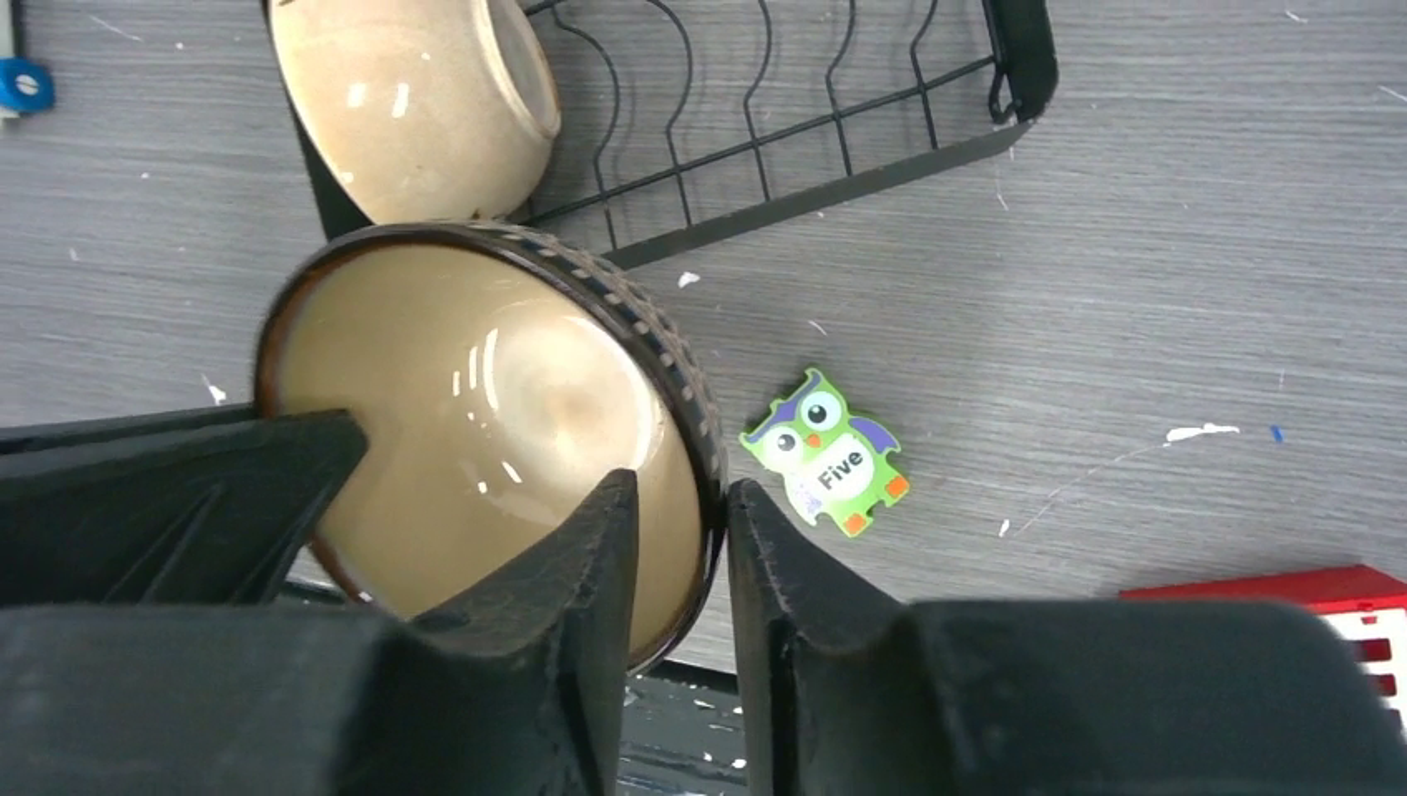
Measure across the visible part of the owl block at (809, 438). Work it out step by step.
True span ≈ 6.4 cm
Edges: (773, 402), (875, 504)
Span in pixels = √((875 - 773)² + (504 - 402)²) = 144 px
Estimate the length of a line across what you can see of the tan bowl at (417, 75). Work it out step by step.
True span ≈ 9.5 cm
Edges: (297, 111), (559, 111)
Span in pixels = 559 - 297 = 262 px
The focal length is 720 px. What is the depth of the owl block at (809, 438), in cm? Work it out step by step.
Distance from the camera = focal length · true span / span in pixels = 720 · 6.4 / 144 = 32.0 cm
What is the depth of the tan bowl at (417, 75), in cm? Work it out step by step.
Distance from the camera = focal length · true span / span in pixels = 720 · 9.5 / 262 = 26.1 cm
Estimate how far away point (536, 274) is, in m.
0.137
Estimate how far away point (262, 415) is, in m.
0.169
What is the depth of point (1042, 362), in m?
0.313
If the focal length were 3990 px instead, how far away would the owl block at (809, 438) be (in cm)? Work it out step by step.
Distance from the camera = focal length · true span / span in pixels = 3990 · 6.4 / 144 = 177.3 cm
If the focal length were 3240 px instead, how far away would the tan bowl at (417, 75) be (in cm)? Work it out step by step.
Distance from the camera = focal length · true span / span in pixels = 3240 · 9.5 / 262 = 117.5 cm
